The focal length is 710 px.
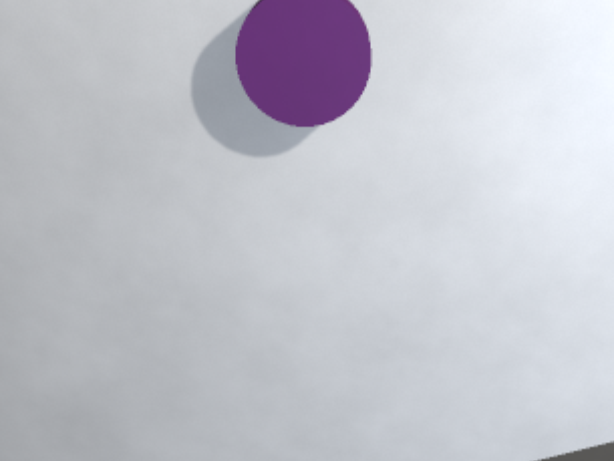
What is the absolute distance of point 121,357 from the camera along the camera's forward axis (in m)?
0.388

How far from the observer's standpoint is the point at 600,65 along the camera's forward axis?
30.5 centimetres

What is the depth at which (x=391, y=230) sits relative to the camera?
34.5cm

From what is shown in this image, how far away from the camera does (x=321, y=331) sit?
0.373 meters

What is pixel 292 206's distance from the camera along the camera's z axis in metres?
0.342

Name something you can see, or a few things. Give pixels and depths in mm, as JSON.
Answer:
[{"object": "cap", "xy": [302, 55], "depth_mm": 297}]

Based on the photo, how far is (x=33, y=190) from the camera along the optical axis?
345 mm

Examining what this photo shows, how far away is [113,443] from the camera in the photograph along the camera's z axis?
418 mm
